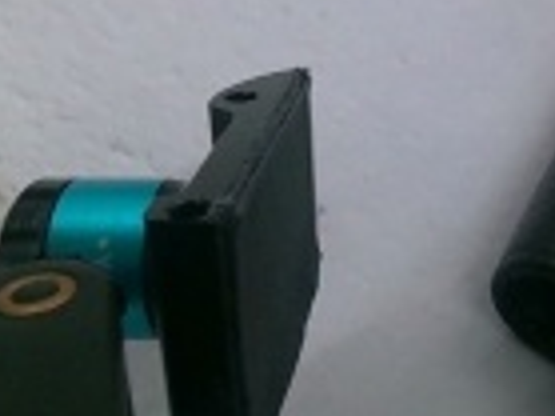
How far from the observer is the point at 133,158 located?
0.125 metres

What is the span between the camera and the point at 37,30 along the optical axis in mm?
133

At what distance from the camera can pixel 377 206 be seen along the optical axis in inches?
4.97

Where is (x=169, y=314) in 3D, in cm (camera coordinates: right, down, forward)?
(-0.8, 0.8, 7.4)

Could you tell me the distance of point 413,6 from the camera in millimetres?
146

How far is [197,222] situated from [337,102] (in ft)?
0.221

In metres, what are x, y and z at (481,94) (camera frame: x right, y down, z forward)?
(0.034, -0.019, 0.139)

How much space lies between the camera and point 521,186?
131mm

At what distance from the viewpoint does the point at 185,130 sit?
128mm

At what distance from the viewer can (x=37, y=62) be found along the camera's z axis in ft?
0.428

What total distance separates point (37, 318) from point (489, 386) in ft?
0.221

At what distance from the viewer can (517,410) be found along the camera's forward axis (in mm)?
114

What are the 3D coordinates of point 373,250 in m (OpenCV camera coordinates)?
(0.014, 0.006, 0.123)

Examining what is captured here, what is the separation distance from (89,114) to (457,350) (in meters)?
0.061

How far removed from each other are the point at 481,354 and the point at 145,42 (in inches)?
2.66

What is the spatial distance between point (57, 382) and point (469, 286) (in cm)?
7.3

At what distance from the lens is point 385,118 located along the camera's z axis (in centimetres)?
13.4
